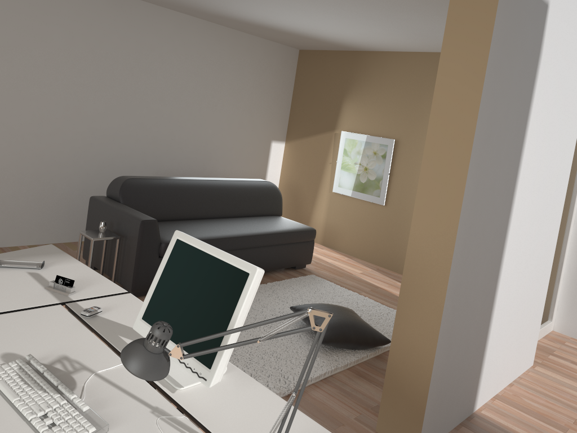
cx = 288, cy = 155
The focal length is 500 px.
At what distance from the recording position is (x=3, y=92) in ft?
14.8

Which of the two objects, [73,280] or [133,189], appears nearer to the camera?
[73,280]

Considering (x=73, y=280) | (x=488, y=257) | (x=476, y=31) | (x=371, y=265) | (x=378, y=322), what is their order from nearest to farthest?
(x=73, y=280), (x=476, y=31), (x=488, y=257), (x=378, y=322), (x=371, y=265)

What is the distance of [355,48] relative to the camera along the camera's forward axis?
6.33 meters

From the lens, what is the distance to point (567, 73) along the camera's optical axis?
3.32 meters

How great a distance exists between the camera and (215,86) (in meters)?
6.20

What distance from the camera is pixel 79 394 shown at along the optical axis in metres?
1.49

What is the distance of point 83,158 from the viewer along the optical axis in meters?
5.13

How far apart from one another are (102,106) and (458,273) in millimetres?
4027

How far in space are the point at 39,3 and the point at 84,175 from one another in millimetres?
1724

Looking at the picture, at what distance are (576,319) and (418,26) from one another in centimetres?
309

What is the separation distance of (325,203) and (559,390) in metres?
3.63

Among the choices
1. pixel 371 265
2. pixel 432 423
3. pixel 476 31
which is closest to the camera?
pixel 476 31

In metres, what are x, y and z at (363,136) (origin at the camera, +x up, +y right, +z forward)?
(0.23, 0.95, 6.29)

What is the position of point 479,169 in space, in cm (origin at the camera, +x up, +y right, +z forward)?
(-7, 97, 252)

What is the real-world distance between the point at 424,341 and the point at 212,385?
1.41 meters

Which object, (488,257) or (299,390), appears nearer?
(488,257)

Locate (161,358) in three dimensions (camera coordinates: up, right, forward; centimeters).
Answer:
(-54, -33, 131)

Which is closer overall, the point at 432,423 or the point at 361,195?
the point at 432,423

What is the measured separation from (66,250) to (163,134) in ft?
5.38

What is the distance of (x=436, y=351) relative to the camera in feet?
8.20

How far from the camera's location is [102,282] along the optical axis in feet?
7.81

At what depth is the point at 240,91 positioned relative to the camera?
256 inches
